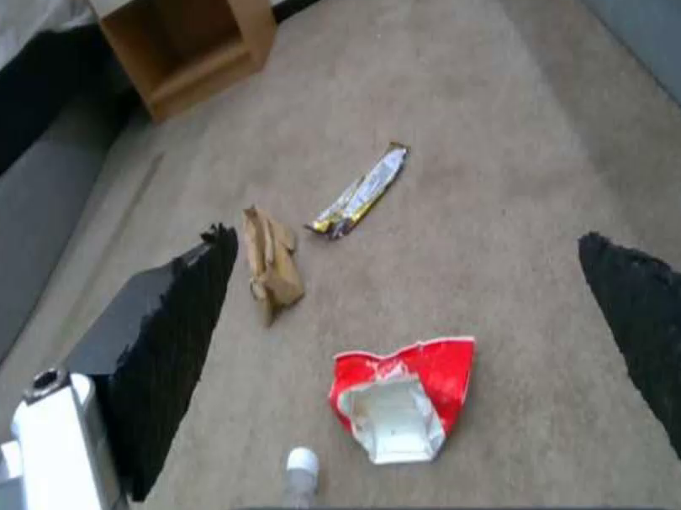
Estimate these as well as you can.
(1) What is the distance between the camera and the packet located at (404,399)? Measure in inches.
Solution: 15.3 in
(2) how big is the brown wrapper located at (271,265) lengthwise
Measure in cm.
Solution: 15.3 cm
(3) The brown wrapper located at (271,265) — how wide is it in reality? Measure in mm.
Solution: 70 mm
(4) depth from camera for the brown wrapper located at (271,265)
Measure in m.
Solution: 0.603 m
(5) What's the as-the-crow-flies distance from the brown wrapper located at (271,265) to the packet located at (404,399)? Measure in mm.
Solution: 294 mm
